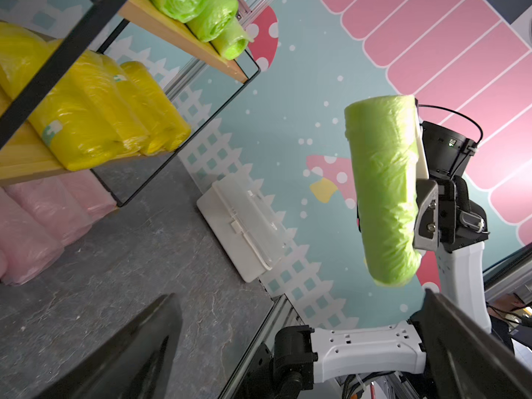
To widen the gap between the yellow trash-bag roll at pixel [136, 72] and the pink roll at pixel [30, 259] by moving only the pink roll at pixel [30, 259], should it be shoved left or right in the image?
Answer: left
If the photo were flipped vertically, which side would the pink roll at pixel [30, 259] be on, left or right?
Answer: left
